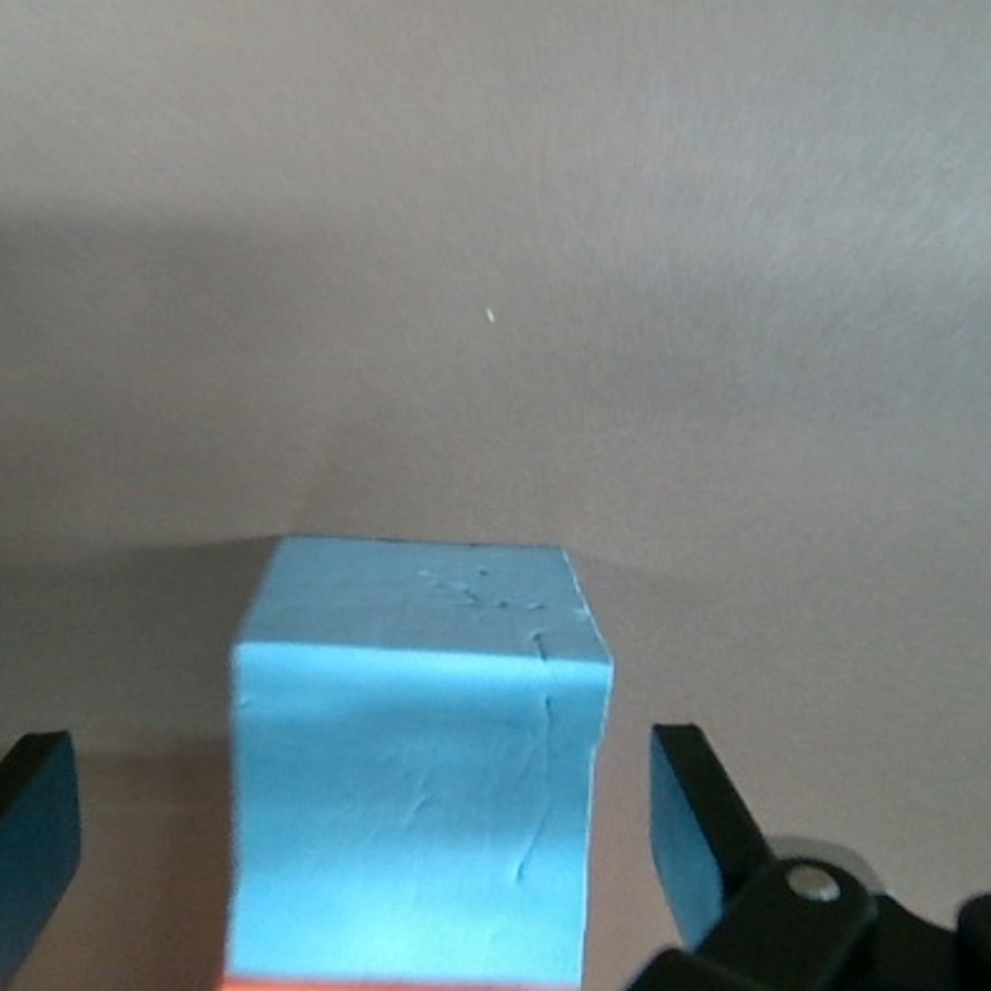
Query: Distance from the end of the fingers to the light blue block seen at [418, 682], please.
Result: 0.8 inches
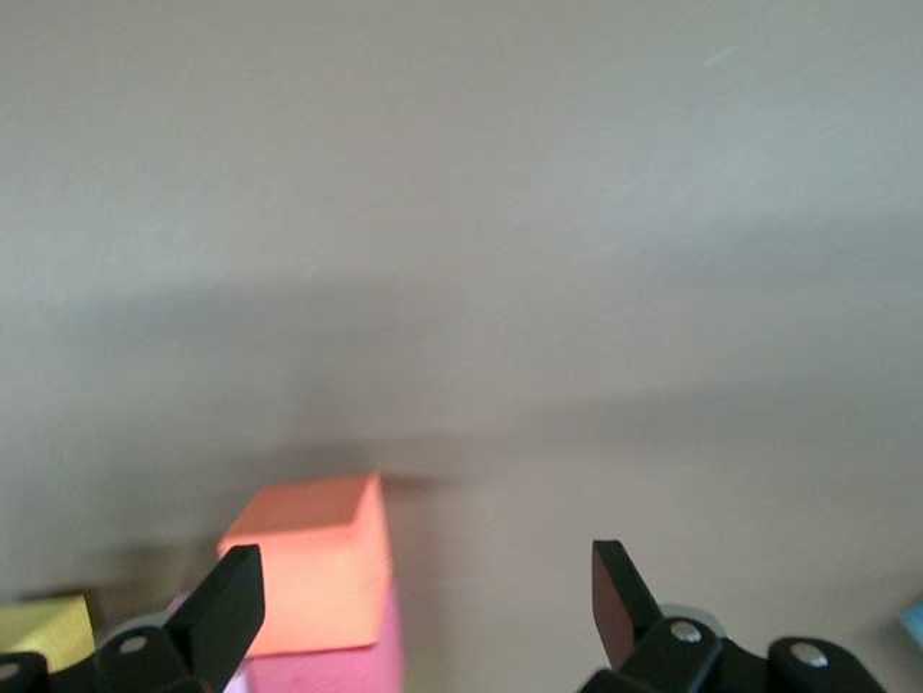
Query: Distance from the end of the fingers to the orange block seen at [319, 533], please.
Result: 3.8 inches
